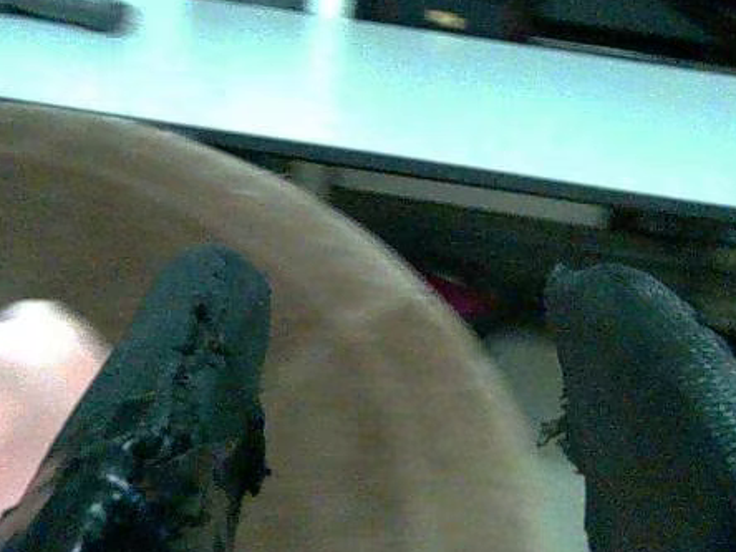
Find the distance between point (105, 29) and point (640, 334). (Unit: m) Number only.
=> 0.978
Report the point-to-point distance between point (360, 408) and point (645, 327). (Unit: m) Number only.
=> 0.315
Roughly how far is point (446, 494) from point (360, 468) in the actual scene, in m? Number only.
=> 0.046
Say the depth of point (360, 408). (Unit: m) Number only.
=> 0.385
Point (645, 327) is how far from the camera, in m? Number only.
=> 0.081
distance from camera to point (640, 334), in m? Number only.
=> 0.081
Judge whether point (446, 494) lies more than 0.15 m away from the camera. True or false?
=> True.
